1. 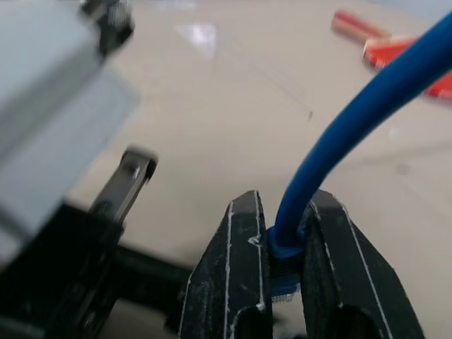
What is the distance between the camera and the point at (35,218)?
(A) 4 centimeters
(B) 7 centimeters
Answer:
B
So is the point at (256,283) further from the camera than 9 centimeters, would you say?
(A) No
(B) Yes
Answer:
A
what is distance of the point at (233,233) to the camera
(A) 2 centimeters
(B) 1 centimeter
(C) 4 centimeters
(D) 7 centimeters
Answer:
D
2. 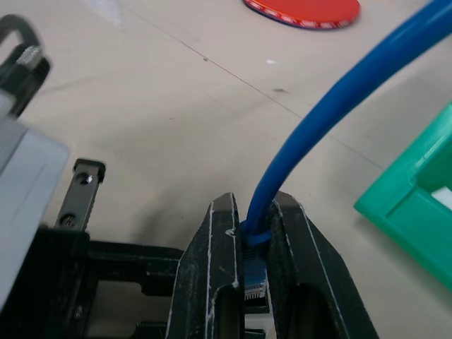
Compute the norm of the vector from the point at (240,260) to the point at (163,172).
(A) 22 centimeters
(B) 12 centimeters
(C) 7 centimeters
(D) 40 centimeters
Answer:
B
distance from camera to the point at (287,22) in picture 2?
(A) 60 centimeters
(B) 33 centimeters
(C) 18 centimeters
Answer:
B
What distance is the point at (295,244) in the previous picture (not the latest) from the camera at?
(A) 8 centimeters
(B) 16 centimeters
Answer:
A
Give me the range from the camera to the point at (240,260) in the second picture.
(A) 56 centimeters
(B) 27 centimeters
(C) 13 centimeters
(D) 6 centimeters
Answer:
D
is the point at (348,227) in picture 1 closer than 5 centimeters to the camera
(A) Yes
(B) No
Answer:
B
